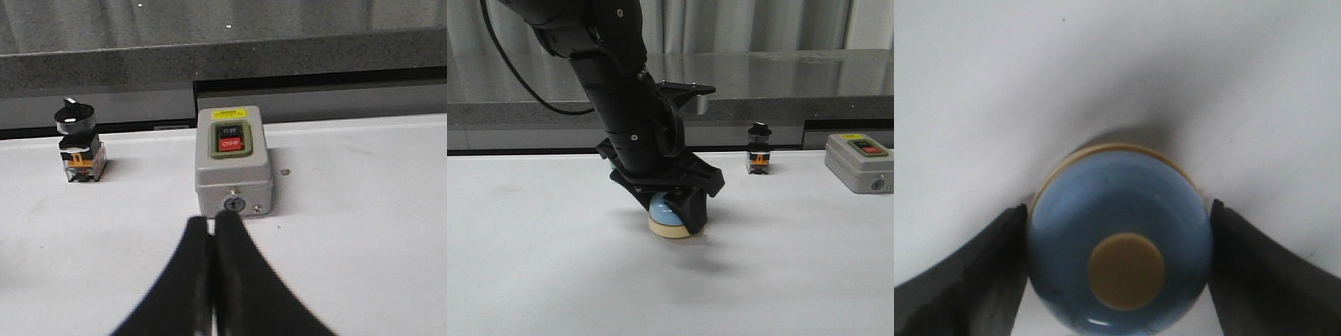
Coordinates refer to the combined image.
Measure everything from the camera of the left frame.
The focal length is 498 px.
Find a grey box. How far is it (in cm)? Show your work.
Location: (235, 160)
Opposite edges: (195, 163), (269, 160)
Size in pixels = sqrt((269 - 195)**2 + (163 - 160)**2) = 74 px
Real size ~ 5.6 cm
Depth = focal length * real size / size in pixels = 498 * 5.6 / 74 = 37.7 cm
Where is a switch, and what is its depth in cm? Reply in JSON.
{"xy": [80, 142], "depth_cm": 42.7}
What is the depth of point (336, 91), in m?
0.491
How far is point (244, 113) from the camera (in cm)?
43.0
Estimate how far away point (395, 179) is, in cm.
40.9
